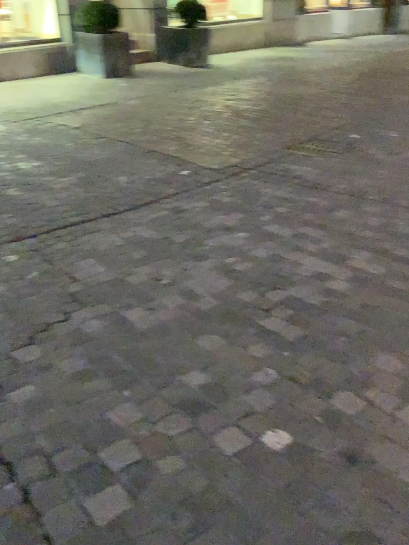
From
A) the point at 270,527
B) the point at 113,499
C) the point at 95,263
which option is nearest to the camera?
the point at 270,527

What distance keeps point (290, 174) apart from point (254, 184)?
15.1 inches

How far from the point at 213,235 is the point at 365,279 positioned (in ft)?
3.07

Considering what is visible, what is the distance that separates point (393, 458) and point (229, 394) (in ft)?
1.87

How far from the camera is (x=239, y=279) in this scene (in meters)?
2.68

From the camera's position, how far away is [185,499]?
1495 mm

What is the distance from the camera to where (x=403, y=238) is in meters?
3.10

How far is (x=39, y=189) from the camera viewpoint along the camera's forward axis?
12.8 feet

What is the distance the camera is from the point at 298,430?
173 cm

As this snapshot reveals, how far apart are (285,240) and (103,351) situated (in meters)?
1.37

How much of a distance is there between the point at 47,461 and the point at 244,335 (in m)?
0.93

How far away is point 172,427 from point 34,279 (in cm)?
131

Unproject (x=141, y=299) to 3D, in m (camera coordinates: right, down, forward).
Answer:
(-0.29, 0.13, 2.53)

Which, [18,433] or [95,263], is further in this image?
[95,263]

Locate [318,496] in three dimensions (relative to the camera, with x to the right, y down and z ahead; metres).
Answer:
(0.32, 0.62, 1.50)

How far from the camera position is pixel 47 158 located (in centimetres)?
455

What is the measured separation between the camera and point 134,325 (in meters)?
2.33

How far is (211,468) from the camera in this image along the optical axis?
1.59 meters

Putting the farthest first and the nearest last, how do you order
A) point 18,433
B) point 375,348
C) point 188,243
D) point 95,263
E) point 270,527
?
point 188,243 → point 95,263 → point 375,348 → point 18,433 → point 270,527

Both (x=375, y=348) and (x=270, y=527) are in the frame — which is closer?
(x=270, y=527)

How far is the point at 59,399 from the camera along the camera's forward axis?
1893 millimetres

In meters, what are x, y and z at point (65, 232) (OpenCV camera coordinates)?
(-0.83, -0.24, 3.24)

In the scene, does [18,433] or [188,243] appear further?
[188,243]
